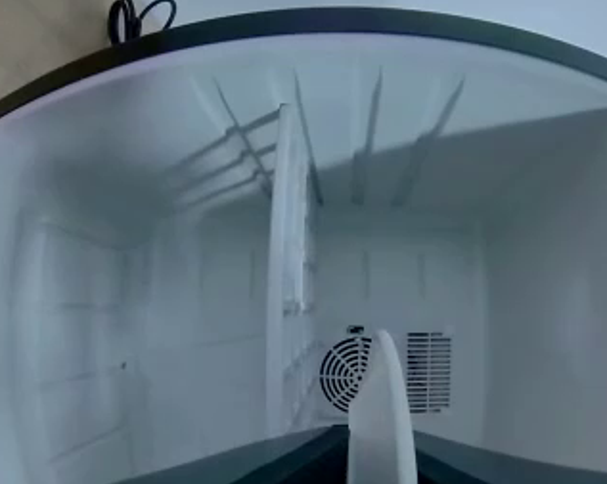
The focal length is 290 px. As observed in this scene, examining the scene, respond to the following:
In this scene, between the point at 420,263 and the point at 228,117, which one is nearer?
the point at 228,117

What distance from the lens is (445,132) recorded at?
156 mm

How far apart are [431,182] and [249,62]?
0.157 m

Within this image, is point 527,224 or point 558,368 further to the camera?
point 527,224

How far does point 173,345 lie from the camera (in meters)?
0.281

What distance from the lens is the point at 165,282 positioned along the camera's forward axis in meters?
0.298

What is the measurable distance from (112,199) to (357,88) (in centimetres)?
22.6

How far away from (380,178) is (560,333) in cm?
17.7

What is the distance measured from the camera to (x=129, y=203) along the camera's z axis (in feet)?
0.858

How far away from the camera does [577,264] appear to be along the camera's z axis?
0.133 metres

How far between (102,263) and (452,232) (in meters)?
0.349

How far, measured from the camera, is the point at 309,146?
18.8 cm

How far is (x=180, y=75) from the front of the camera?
0.436ft

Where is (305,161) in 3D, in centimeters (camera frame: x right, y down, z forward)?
(0.1, -5.3, 18.9)

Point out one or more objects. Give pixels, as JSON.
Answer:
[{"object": "wire shelf", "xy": [293, 257]}]

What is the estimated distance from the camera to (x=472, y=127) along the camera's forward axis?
145 mm

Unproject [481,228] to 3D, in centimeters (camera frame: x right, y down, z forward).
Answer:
(18.5, -1.9, 26.9)

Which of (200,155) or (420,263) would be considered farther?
(420,263)
